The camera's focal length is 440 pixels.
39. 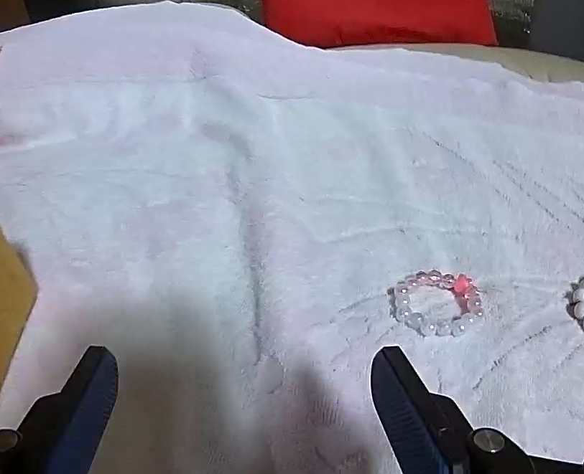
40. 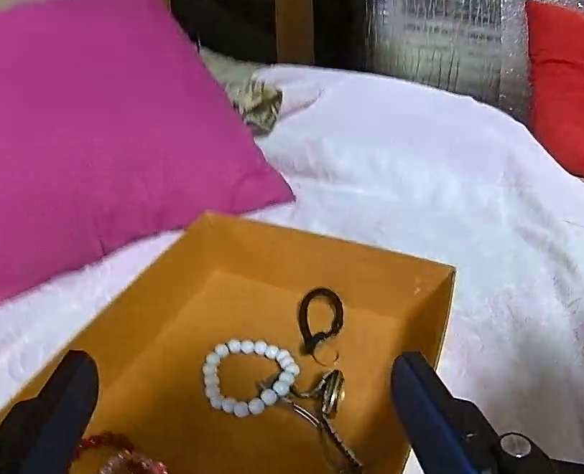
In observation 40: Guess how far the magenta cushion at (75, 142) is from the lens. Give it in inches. ~15.1 inches
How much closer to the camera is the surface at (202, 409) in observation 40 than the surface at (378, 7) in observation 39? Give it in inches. 14.3 inches
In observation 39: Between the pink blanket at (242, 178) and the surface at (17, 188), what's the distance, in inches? ~8.1 inches
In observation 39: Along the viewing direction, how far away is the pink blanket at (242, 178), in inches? ~12.1 inches
